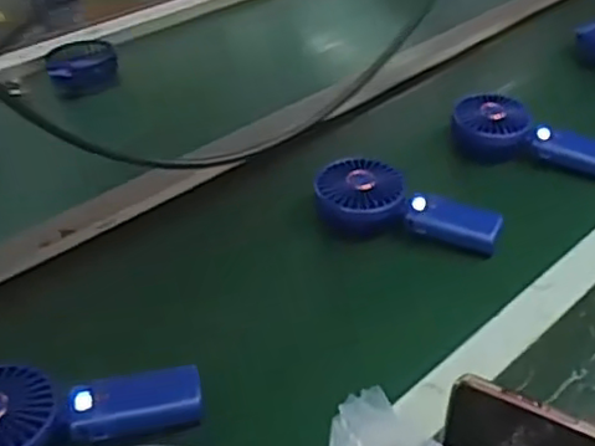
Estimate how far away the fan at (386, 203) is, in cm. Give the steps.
Opposite edges: (314, 190), (502, 219)
True size ≈ 18.5 cm
Apparent size = √((502 − 314)² + (219 − 190)²) = 190 px
Focal length ≈ 770 px
Depth = focal length × true size ÷ apparent size = 770 × 18.5 ÷ 190 = 75.0 cm
